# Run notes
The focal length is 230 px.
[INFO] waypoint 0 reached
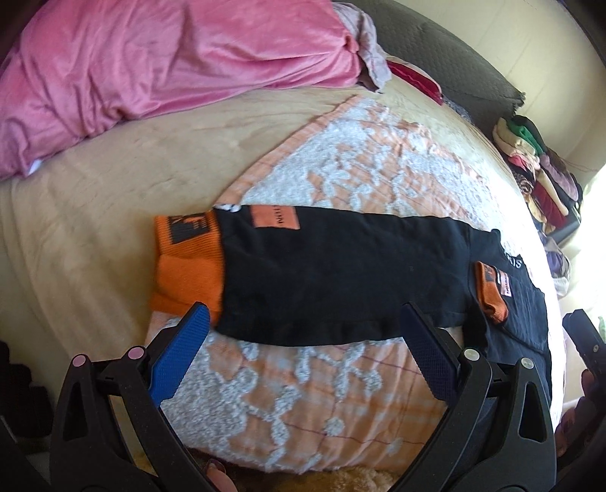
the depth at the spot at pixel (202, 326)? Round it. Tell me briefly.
About 10 centimetres from the camera.
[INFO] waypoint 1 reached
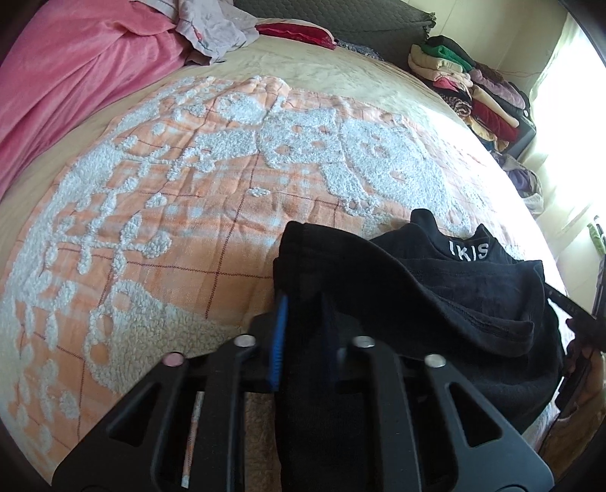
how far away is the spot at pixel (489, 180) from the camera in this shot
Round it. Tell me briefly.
Depth: 43 centimetres.
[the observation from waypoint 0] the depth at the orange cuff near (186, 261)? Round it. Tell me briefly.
Roughly 14 centimetres.
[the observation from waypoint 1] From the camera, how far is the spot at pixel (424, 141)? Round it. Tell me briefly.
About 39 centimetres.
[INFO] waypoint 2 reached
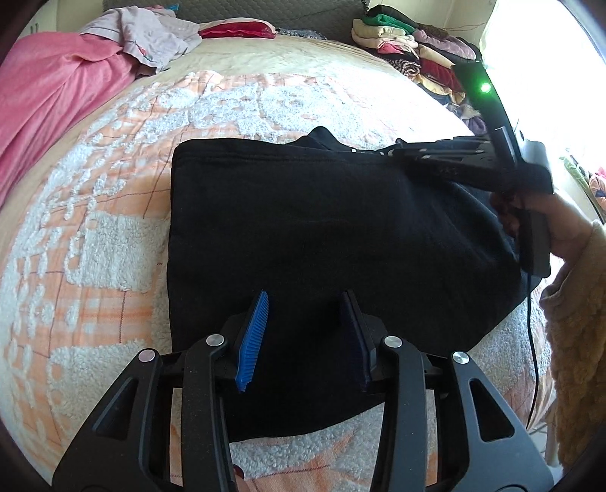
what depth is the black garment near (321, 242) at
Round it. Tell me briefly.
Its depth is about 15 centimetres.
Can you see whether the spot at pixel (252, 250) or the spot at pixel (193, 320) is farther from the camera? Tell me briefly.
The spot at pixel (252, 250) sits farther back.
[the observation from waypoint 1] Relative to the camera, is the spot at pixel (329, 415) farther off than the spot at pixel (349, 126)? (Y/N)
N.
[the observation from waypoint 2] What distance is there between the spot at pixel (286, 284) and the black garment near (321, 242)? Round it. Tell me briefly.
approx 4 centimetres
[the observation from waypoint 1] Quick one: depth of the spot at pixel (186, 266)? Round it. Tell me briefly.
14 centimetres.
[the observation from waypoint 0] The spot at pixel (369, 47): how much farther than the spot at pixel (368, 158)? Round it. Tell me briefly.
Roughly 20 centimetres farther from the camera.
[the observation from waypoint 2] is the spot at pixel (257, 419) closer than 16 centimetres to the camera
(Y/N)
Y.
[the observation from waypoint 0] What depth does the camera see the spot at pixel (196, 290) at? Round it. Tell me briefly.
The camera is 14 centimetres from the spot at pixel (196, 290).
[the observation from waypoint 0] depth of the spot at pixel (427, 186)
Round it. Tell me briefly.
Its depth is about 35 centimetres.
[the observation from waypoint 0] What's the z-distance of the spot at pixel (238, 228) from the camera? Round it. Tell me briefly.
18 centimetres, roughly.
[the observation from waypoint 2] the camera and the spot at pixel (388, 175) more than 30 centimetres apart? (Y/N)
N.
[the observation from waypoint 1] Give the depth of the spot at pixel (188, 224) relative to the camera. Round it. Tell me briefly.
Roughly 16 centimetres.
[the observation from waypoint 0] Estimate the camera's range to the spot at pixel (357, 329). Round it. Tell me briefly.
The depth is 17 centimetres.
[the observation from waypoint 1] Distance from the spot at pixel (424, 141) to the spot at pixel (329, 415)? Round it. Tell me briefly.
Around 47 centimetres.
